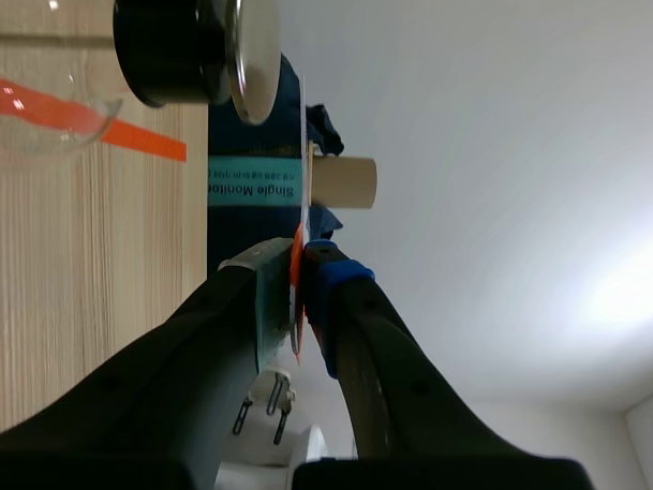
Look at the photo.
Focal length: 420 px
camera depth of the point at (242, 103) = 0.13 m.
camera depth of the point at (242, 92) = 0.12 m.
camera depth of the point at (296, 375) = 2.28 m.
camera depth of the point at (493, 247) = 1.31 m.
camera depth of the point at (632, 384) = 1.94 m.
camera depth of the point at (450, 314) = 1.64 m.
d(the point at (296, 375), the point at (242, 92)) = 2.29 m.
